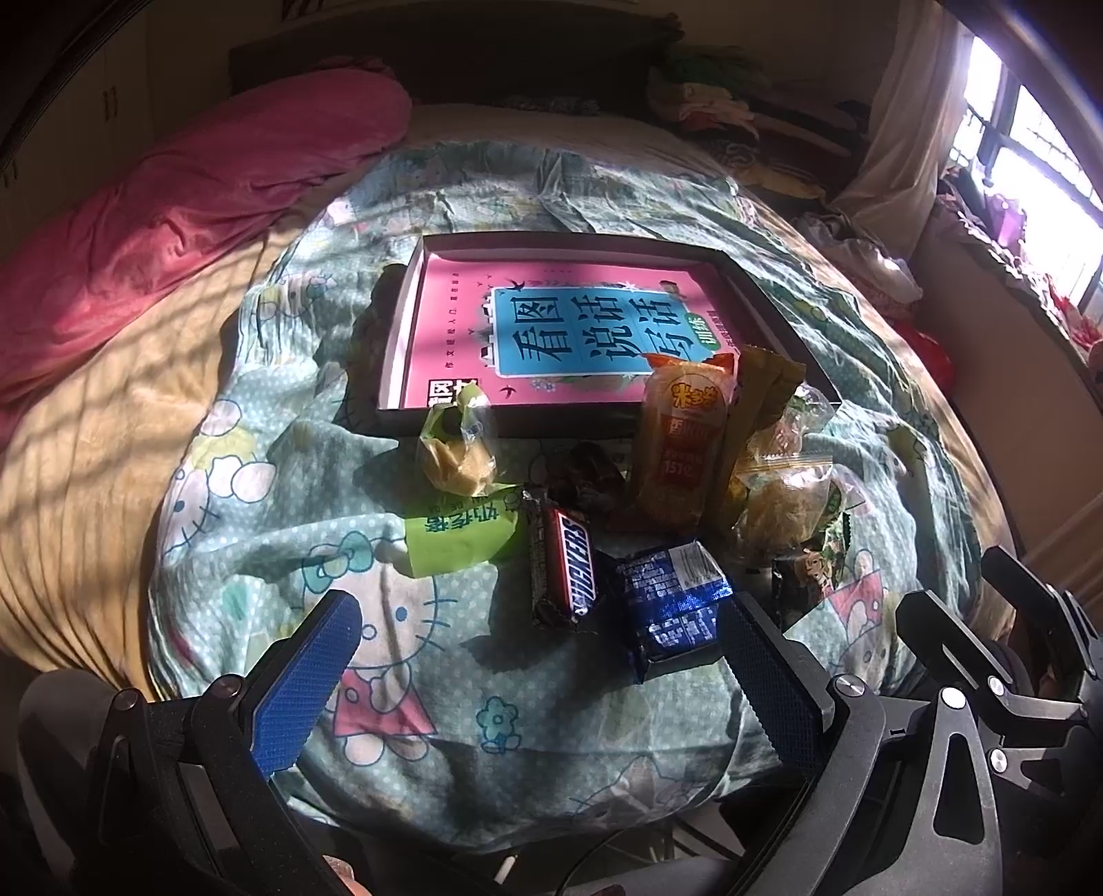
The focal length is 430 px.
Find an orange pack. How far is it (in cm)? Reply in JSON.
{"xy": [678, 442], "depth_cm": 20.3}
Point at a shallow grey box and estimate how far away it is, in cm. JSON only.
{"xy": [402, 322], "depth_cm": 27.8}
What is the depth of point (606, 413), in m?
0.227
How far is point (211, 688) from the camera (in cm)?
5.9
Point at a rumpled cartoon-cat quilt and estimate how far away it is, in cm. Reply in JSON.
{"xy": [428, 619], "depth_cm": 18.5}
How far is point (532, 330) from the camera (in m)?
0.304
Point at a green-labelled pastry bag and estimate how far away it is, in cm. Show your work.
Pixel: (460, 455)
Opposite edges: (441, 403), (471, 565)
Size in the image = sqrt((471 - 441)^2 + (565 - 403)^2) = 165 px
True size: about 7.9 cm
Depth = focal length * true size / size in the image = 430 * 7.9 / 165 = 20.6 cm
